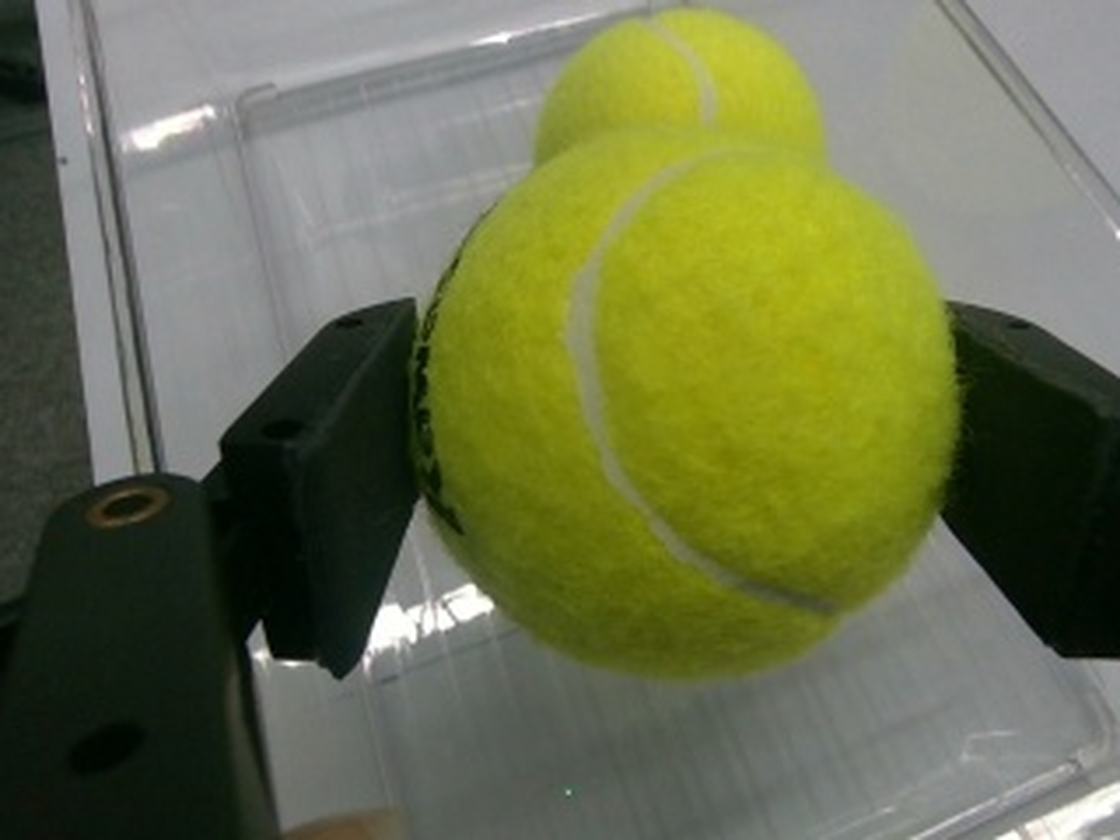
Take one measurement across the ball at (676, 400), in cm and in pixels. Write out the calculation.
True span: about 6.5 cm
Endpoints: (421, 400), (957, 400)
Span in the image = 957 - 421 = 536 px
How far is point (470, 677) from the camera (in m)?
0.16
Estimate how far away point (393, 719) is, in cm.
15.7
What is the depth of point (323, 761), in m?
0.15
